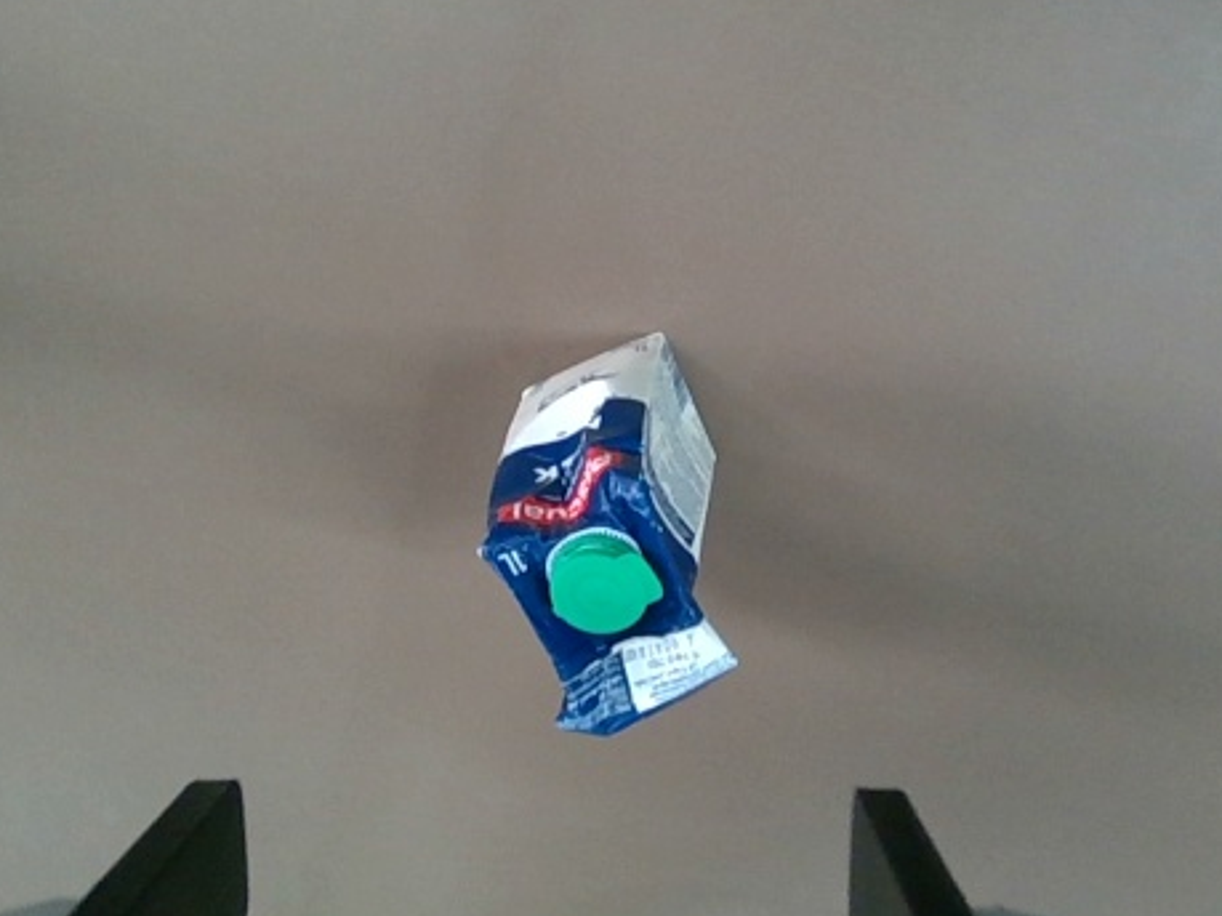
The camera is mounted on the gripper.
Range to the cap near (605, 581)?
approximately 315 millimeters
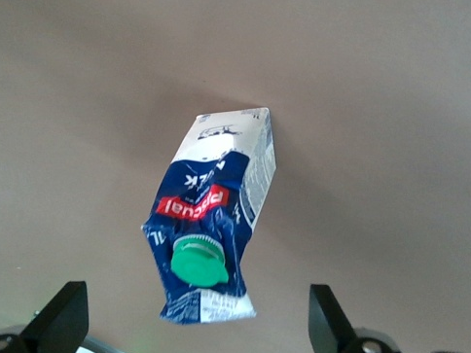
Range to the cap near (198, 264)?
approximately 213 millimeters
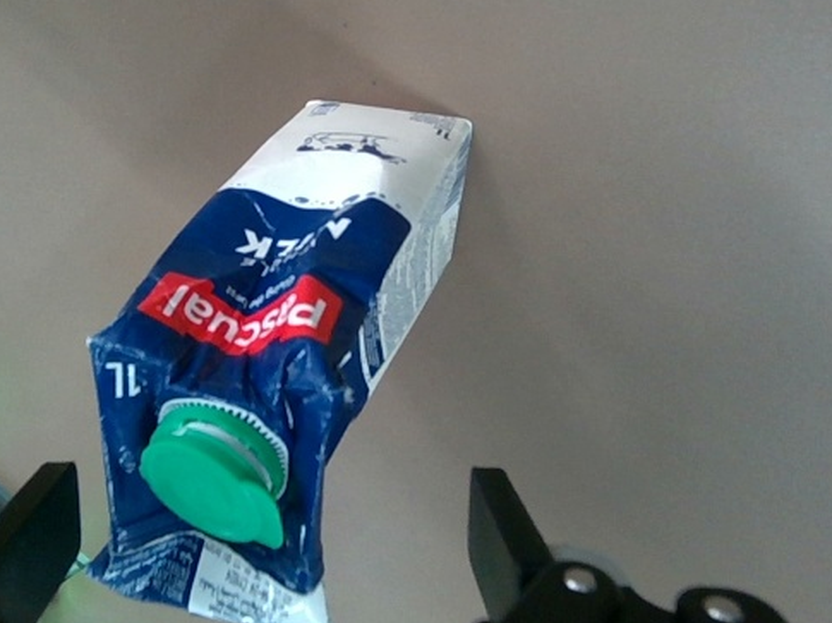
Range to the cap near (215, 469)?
approximately 130 millimeters
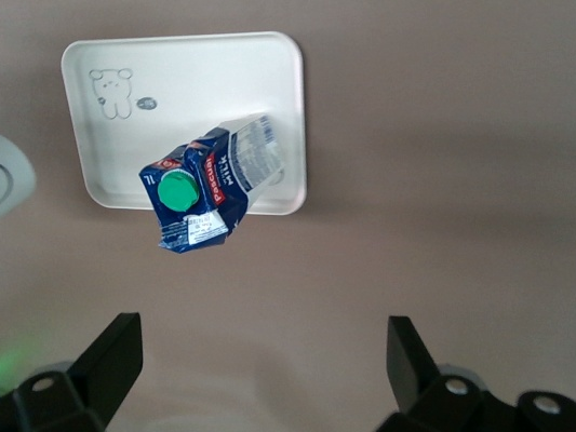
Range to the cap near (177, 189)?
approximately 348 millimeters
